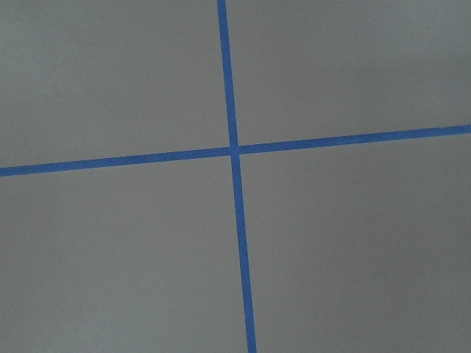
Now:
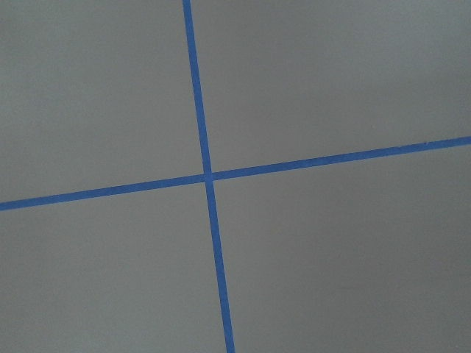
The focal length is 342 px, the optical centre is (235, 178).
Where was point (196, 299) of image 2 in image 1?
[216, 278]
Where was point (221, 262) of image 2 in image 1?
[244, 241]
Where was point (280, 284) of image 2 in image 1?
[304, 266]
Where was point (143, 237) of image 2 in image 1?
[162, 210]
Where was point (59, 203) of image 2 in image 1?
[74, 170]
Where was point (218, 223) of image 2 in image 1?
[242, 199]
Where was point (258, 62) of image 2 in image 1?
[294, 28]
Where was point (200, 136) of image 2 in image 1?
[227, 106]
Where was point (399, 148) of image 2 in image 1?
[442, 128]
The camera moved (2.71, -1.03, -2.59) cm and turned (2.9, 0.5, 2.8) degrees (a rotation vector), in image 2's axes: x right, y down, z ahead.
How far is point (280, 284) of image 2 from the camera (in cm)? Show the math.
Same point in image 1: (304, 266)
Lens distortion: small
Without the rotation = (304, 266) rotated by (-2.9, -0.5, -2.8) degrees = (307, 281)
Parallax in x = 307 − 280 = 27 px
Pixels from centre = 307 − 235 = 72 px
Depth = (focal length × move right − pixels from centre × move ahead) / parallax = (342 × 2.71 − 72 × (-2.59)) / 27 = (926.82 − (-186.48)) / 27 = 1113.3 / 27 = 41.2 cm
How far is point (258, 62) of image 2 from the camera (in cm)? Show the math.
Same point in image 1: (294, 28)
Lens distortion: small
Without the rotation = (294, 28) rotated by (-2.9, -0.5, -2.8) degrees = (283, 46)
Parallax in x = 283 − 258 = 25 px
Pixels from centre = 283 − 235 = 48 px
Depth = (focal length × move right − pixels from centre × move ahead) / parallax = (342 × 2.71 − 48 × (-2.59)) / 25 = (926.82 − (-124.32)) / 25 = 1051.14 / 25 = 42.0 cm
